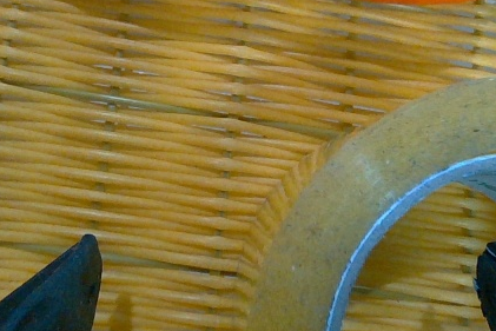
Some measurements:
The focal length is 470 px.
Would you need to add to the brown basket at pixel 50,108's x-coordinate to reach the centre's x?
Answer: yes
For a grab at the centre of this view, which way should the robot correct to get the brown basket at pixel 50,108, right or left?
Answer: left
